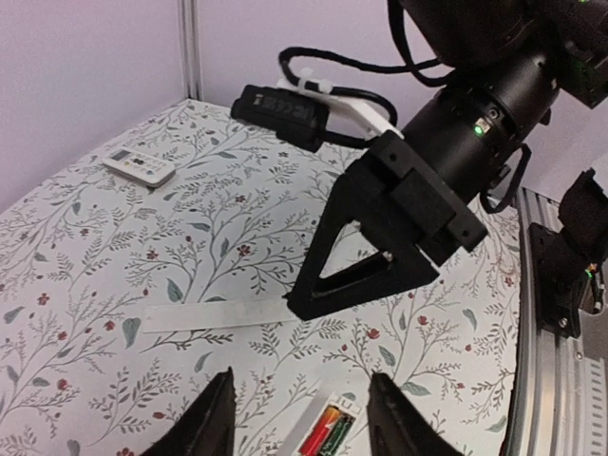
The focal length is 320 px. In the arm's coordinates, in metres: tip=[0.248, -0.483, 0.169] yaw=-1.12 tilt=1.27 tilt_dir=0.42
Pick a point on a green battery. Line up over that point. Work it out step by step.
Green battery: at (343, 427)
Going straight down, the gripper lands at: (280, 451)
Gap right in the picture ≈ 0.045 m
Gap up in the picture ≈ 0.016 m
Picture right, in the arm's axes = (cos(yaw), sin(yaw)) = (cos(-1.12), sin(-1.12)) = (0.436, -0.900)
Picture up, in the arm's axes = (-sin(yaw), cos(yaw)) = (0.900, 0.436)
Move = gap right · picture right + gap up · picture up = 0.045 · (0.436, -0.900) + 0.016 · (0.900, 0.436) = (0.034, -0.034) m
Goal = tip + move = (0.248, -0.483) + (0.034, -0.034) = (0.282, -0.517) m
Length of the move = √(0.034² + (-0.034)²) = 0.048 m
Lined up before the move (within 0.02 m)? 0.048 ≥ 0.02, so no
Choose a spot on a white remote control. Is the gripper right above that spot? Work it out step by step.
White remote control: at (144, 168)
Going straight down, the gripper lands at: (280, 451)
Gap right in the picture ≈ -0.210 m
Gap up in the picture ≈ 0.329 m
Picture right, in the arm's axes = (cos(yaw), sin(yaw)) = (cos(-1.12), sin(-1.12)) = (0.436, -0.900)
Picture up, in the arm's axes = (-sin(yaw), cos(yaw)) = (0.900, 0.436)
Move = gap right · picture right + gap up · picture up = -0.210 · (0.436, -0.900) + 0.329 · (0.900, 0.436) = (0.205, 0.332) m
Goal = tip + move = (0.248, -0.483) + (0.205, 0.332) = (0.453, -0.151) m
Length of the move = √(0.205² + 0.332²) = 0.390 m
Lined up (within 0.02 m)? 0.390 ≥ 0.02, so no
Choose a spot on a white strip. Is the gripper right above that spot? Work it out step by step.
White strip: at (224, 313)
Going straight down, the gripper lands at: (280, 451)
Gap right in the picture ≈ -0.057 m
Gap up in the picture ≈ 0.123 m
Picture right, in the arm's axes = (cos(yaw), sin(yaw)) = (cos(-1.12), sin(-1.12)) = (0.436, -0.900)
Picture up, in the arm's axes = (-sin(yaw), cos(yaw)) = (0.900, 0.436)
Move = gap right · picture right + gap up · picture up = -0.057 · (0.436, -0.900) + 0.123 · (0.900, 0.436) = (0.086, 0.105) m
Goal = tip + move = (0.248, -0.483) + (0.086, 0.105) = (0.334, -0.378) m
Length of the move = √(0.086² + 0.105²) = 0.136 m
Lined up (within 0.02 m)? 0.136 ≥ 0.02, so no
